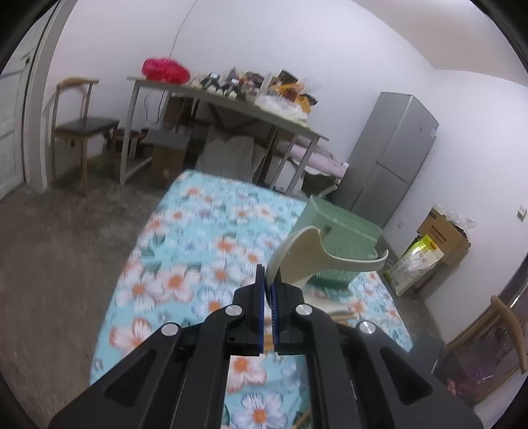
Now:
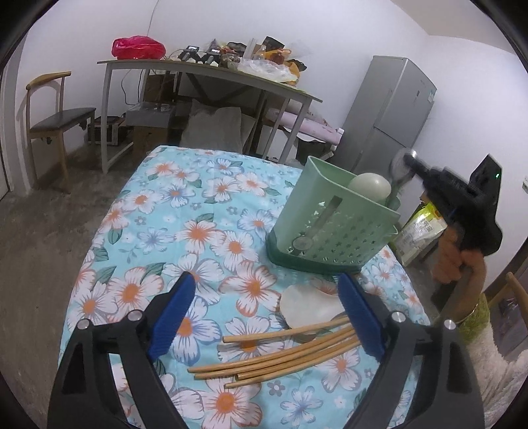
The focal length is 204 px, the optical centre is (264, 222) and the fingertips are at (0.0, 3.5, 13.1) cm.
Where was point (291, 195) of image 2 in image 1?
[296, 224]
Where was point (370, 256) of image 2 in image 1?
[355, 274]
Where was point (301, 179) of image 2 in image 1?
[304, 212]
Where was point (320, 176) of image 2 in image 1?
[316, 212]
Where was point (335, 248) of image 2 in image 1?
[326, 264]
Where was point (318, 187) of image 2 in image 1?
[316, 220]
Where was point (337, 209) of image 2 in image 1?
[327, 235]
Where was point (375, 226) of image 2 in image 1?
[357, 248]
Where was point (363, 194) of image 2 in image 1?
[346, 226]
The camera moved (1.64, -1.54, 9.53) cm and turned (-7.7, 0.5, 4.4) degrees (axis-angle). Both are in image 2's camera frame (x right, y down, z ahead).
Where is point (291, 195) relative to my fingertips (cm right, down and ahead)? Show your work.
Match in image 1: (296, 224)
Lens distortion: small
Corrected for the turn = (296, 224) rotated by (7.7, -0.5, -4.4) degrees = (293, 194)
Disparity in x = 293 - 291 = 2 px, too small to triangulate
Depth ~ 25.6 cm
Right of the camera = (x - centre x) * depth / focal length = (291 - 264) * 25.6 / 204 = 3.4 cm
Down from the camera = (y - centre y) * depth / focal length = (195 - 222) * 25.6 / 204 = -3.4 cm
Offset = (right, down, depth) - fingertips = (3.4, -3.4, 25.6) - (0.0, 3.5, 13.1) = (3.4, -6.9, 12.5) cm
Between the fingers? no
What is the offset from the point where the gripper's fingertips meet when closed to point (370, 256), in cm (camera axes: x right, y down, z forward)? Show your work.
Match in image 1: (355, 274)
Lens distortion: large, but it has little effect on this depth
Corrected for the turn = (355, 274) rotated by (7.7, -0.5, -4.4) degrees = (353, 239)
Disparity in x = 353 - 370 = -17 px
Pixels from centre = 353 - 264 = 89 px
Depth = (focal length * move right - pixels from centre * move ahead) / disparity = (204 * 1.64 - 89 * 9.53) / (-17) = (334.56 - 848.17) / (-17) = -513.61 / (-17) = 30.2 cm
Right of the camera ~ 17.7 cm
Down from the camera ~ 5.6 cm
Offset = (right, down, depth) - fingertips = (17.7, 5.6, 30.2) - (0.0, 3.5, 13.1) = (17.7, 2.1, 17.1) cm
Between the fingers? no
